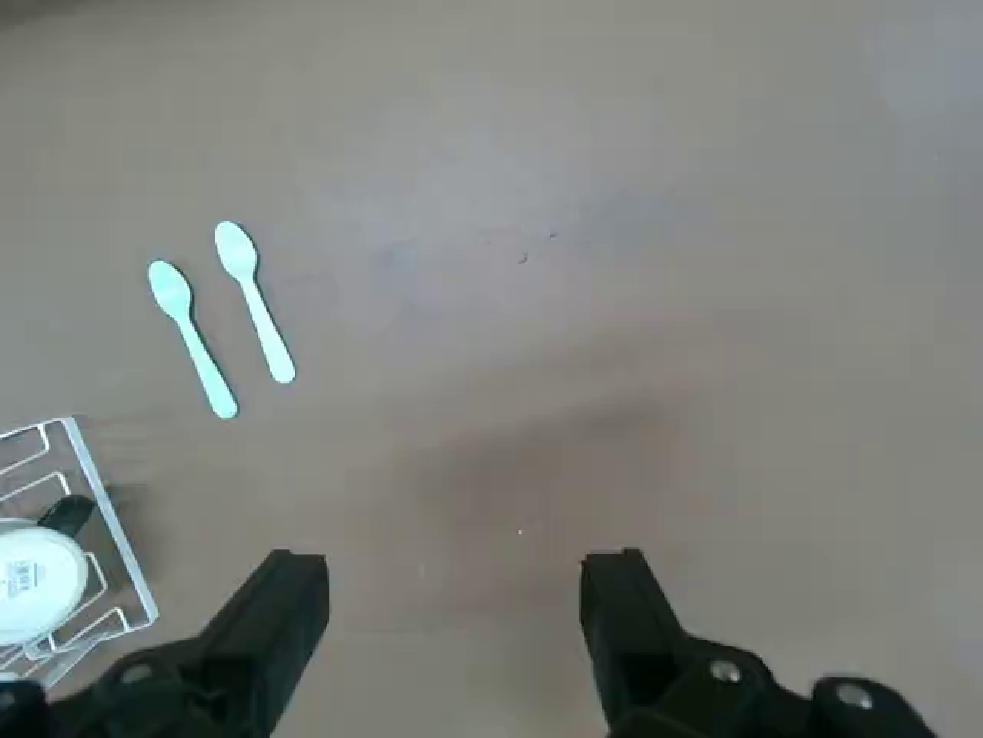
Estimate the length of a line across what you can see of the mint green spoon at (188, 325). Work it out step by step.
Physical size ≈ 16.0 cm
Opposite edges: (157, 262), (234, 416)
Apparent size = √((234 - 157)² + (416 - 262)²) = 172 px
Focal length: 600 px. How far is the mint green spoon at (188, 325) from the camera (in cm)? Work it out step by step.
Distance = focal length · physical size / apparent size = 600 · 16.0 / 172 = 55.8 cm
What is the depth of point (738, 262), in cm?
56.9
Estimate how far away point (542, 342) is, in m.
0.576
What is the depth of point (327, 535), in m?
0.601
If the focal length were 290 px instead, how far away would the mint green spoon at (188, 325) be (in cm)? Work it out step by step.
Distance = focal length · physical size / apparent size = 290 · 16.0 / 172 = 27.0 cm
